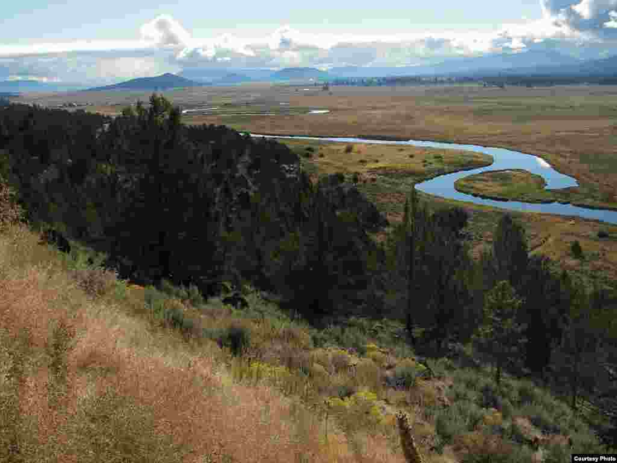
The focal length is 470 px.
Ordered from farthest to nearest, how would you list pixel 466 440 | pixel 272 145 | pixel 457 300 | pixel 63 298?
pixel 272 145 > pixel 457 300 > pixel 466 440 > pixel 63 298

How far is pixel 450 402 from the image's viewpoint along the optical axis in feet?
40.2

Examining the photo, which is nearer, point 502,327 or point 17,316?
point 17,316

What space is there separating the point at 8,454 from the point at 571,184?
8781cm

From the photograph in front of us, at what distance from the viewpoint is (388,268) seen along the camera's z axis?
29294 millimetres

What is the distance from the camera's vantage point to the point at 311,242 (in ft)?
87.0

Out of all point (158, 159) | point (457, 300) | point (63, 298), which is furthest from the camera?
point (457, 300)

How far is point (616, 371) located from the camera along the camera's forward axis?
2291cm

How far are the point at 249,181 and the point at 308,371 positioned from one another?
3631 centimetres

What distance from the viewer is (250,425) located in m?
5.74

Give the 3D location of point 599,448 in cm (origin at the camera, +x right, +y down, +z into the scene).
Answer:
(756, 563, 1224)

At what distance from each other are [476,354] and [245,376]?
2006 centimetres

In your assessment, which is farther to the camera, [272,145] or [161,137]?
[272,145]

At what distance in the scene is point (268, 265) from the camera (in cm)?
2917

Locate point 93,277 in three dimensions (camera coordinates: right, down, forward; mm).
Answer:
(-4908, 1055, 10745)

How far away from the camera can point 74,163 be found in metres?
41.1

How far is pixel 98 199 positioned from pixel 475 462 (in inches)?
1146

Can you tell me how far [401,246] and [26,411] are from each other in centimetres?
2535

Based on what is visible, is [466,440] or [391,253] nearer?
[466,440]

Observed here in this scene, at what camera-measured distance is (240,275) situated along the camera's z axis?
29.8 meters

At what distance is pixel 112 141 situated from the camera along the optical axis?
44199 mm

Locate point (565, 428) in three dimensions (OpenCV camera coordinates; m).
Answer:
(7.05, 5.42, 12.93)

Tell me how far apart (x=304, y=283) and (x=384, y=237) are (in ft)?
87.9
